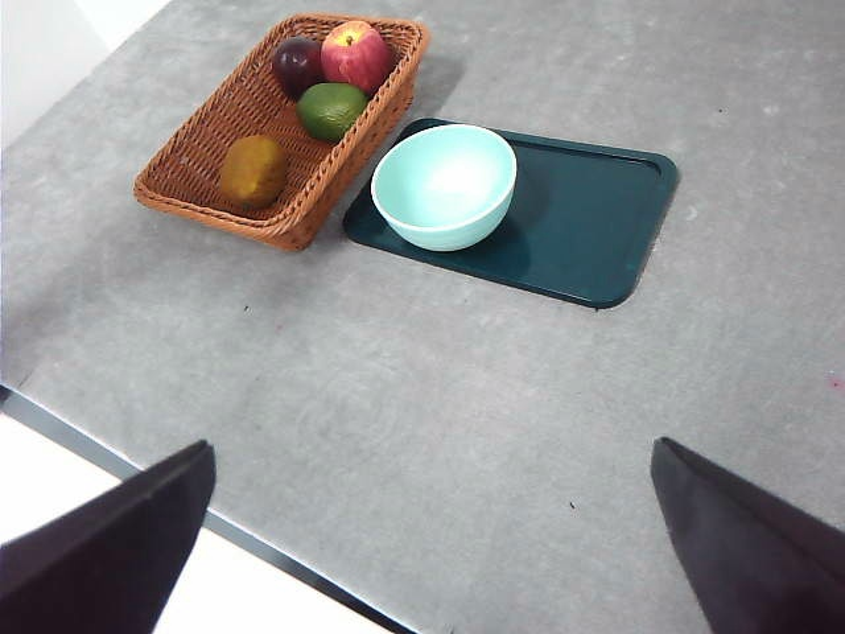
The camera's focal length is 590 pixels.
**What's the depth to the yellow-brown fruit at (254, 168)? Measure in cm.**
Its depth is about 54.2 cm.

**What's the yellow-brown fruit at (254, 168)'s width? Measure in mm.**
Maybe 60 mm.

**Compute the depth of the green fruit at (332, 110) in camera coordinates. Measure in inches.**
The camera is 22.4 in from the green fruit at (332, 110).

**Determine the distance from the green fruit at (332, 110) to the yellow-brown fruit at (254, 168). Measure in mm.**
Looks like 95 mm.

